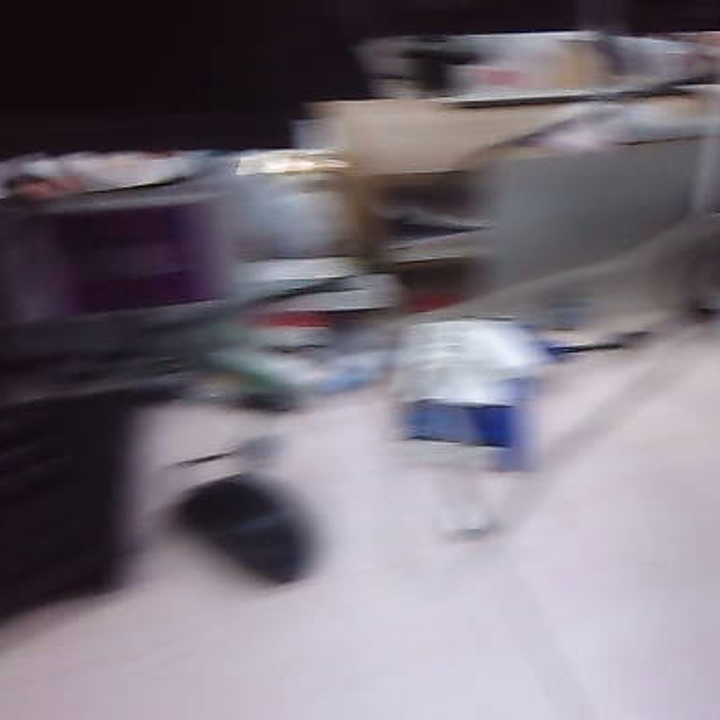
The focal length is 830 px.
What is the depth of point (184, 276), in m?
0.645
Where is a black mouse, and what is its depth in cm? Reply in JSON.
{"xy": [237, 513], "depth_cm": 53.9}
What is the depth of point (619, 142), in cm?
72.3
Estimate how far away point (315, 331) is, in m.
0.739
